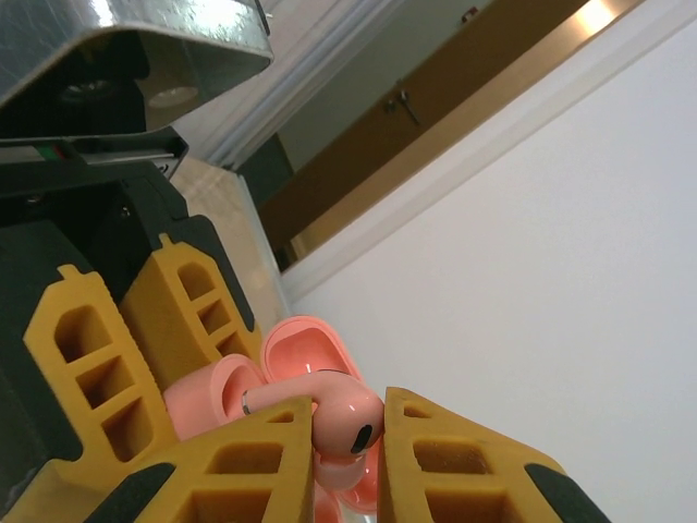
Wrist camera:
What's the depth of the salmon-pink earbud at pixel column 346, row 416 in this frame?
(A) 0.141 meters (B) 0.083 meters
B
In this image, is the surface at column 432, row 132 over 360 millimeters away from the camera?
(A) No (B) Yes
B
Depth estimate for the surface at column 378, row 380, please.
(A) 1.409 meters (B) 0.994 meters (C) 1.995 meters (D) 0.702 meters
D
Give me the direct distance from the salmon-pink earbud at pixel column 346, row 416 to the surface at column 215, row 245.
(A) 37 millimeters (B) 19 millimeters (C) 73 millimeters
C
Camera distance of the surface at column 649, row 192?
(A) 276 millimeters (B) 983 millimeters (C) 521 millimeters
C
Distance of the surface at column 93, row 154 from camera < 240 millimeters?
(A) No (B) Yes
B
